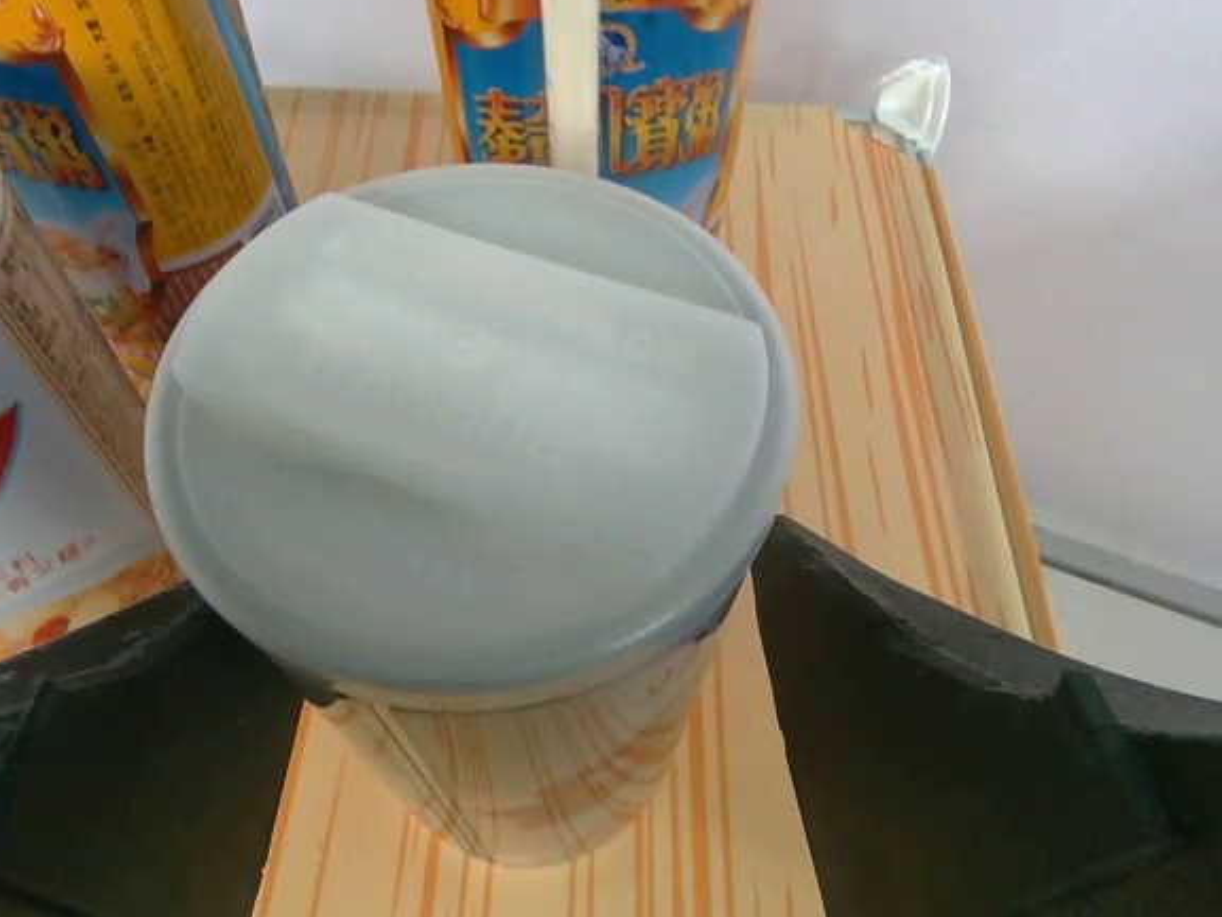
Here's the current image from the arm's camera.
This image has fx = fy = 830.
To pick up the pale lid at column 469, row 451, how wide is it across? 7.2 cm
